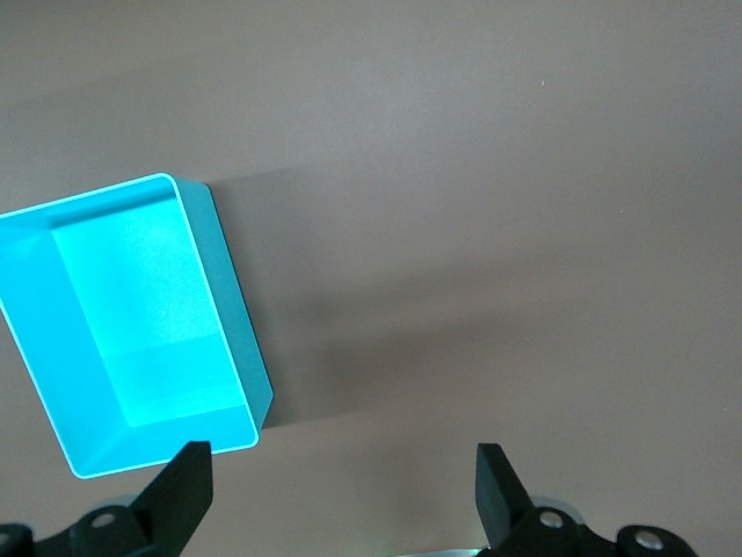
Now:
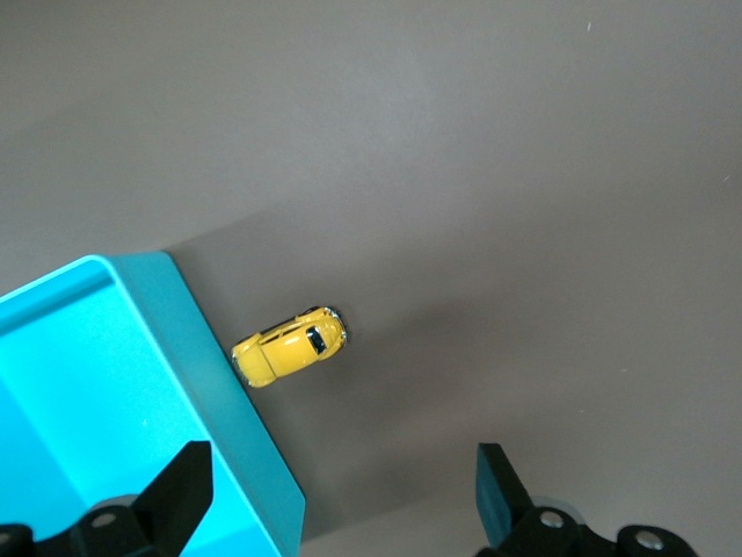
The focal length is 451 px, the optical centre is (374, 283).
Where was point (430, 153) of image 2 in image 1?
[414, 151]
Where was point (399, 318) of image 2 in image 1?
[370, 268]
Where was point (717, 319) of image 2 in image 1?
[600, 313]
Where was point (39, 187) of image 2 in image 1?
[121, 119]
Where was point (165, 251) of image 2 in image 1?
[205, 184]
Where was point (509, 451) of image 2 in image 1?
[433, 385]
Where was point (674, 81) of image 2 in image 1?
[596, 134]
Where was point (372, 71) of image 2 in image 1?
[383, 83]
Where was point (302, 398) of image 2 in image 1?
[286, 316]
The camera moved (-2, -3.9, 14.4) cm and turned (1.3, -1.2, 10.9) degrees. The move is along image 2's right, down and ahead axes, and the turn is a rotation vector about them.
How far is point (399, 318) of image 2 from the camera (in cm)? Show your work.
Same point in image 1: (370, 268)
Lens distortion: small
With the camera's turn undone = (370, 268) rotated by (-1.3, 1.2, -10.9) degrees = (378, 278)
Parallax in y = 278 − 318 = -40 px
Pixels from centre = 278 − 283 = -5 px
Depth = (focal length × move down − pixels from centre × move ahead) ÷ parallax = (451 × (-3.9) − (-5) × 14.4) ÷ (-40) = (-1758.9 − (-72)) ÷ (-40) = -1686.9 ÷ (-40) = 42.2 cm
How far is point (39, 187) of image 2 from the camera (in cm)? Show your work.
Same point in image 1: (121, 119)
Lens distortion: small
With the camera's turn undone = (121, 119) rotated by (-1.3, 1.2, -10.9) degrees = (110, 181)
Parallax in x = 110 − 39 = 71 px
Pixels from centre = 110 − 374 = -264 px
Depth = (focal length × move right − pixels from centre × move ahead) ÷ parallax = (451 × (-2) − (-264) × 14.4) ÷ 71 = (-902 − (-3801.6)) ÷ 71 = 2899.6 ÷ 71 = 40.8 cm
